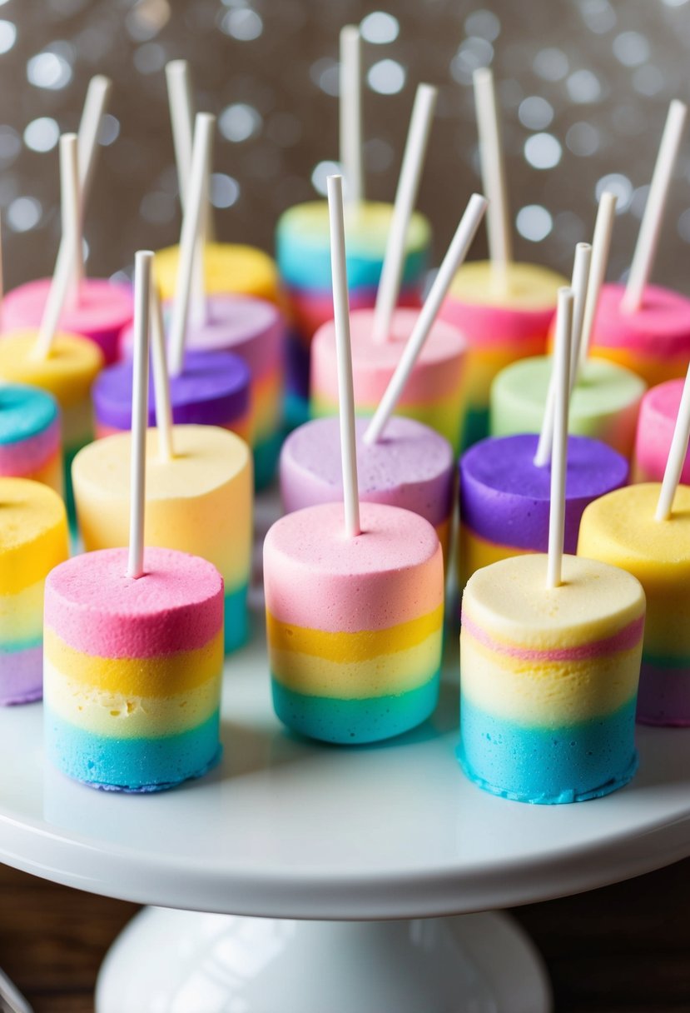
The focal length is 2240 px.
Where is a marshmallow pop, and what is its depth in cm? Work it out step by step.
Position in the image: (353, 594)
Endpoints: (337, 181), (357, 740)
Size in the image = √((357 - 337)² + (740 - 181)²) = 559 px
Actual size ≈ 10.9 cm
Distance = focal length × actual size / size in the image = 2240 × 10.9 / 559 = 43.7 cm
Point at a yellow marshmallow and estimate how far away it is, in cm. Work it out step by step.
Position in the image: (173, 496)
Endpoints: (71, 476), (250, 511)
Size in the image = √((250 - 71)² + (511 - 476)²) = 182 px
Actual size ≈ 3.8 cm
Distance = focal length × actual size / size in the image = 2240 × 3.8 / 182 = 46.8 cm
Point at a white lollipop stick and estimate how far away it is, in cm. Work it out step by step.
Position in the image: (342, 356)
Endpoints: (333, 177), (351, 535)
Size in the image = √((351 - 333)² + (535 - 177)²) = 358 px
Actual size ≈ 6.9 cm
Distance = focal length × actual size / size in the image = 2240 × 6.9 / 358 = 43.2 cm
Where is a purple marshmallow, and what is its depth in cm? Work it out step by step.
Position in the image: (379, 467)
Endpoints: (280, 461), (452, 473)
Size in the image = √((452 - 280)² + (473 - 461)²) = 172 px
Actual size ≈ 3.7 cm
Distance = focal length × actual size / size in the image = 2240 × 3.7 / 172 = 48.2 cm
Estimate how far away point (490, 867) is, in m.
0.401
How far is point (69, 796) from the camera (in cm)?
42.3
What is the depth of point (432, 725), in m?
0.451
